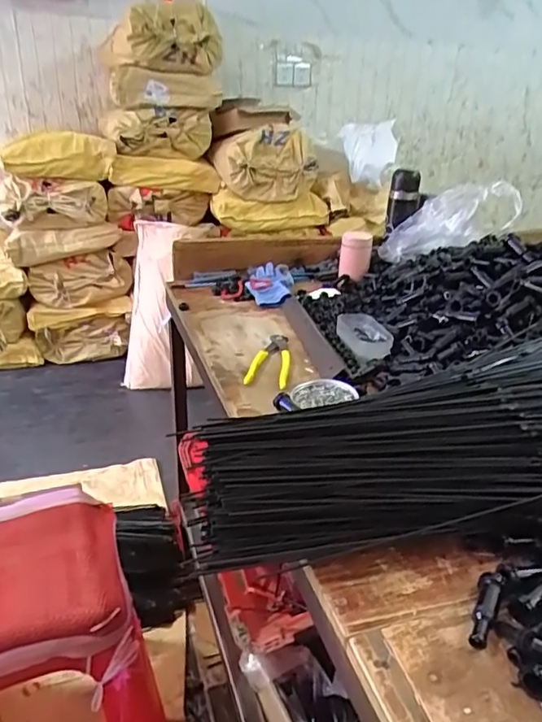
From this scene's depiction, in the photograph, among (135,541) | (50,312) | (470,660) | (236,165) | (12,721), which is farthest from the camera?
(50,312)

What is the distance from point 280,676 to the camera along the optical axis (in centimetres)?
95.5

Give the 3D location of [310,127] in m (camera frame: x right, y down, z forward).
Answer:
(0.190, -1.127, 2.701)

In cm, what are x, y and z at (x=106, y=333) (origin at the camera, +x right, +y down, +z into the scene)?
(-68.5, -11.3, 233.2)

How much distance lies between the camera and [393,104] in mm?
2557

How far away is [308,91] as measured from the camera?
2.500 m

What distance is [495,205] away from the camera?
1.040 meters

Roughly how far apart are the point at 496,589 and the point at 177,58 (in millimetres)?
2116

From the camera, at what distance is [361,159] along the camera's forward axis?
204.5 centimetres

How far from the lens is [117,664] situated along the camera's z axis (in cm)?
81.5

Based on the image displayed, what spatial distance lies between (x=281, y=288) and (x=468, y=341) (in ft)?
1.313

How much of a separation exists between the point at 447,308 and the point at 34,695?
1.075m

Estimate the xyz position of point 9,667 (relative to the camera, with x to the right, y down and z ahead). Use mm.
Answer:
(-343, 403, 736)

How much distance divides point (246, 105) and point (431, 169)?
103.1 centimetres

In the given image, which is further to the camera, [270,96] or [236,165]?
[270,96]

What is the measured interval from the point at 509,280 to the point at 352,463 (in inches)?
20.28

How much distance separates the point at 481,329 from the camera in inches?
32.37

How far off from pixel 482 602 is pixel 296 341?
54.8cm

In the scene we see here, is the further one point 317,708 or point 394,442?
point 317,708

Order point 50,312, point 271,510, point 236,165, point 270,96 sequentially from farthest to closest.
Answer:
1. point 270,96
2. point 50,312
3. point 236,165
4. point 271,510

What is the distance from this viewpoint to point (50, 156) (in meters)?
1.980

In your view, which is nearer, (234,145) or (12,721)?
(12,721)

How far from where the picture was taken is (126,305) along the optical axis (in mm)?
2293
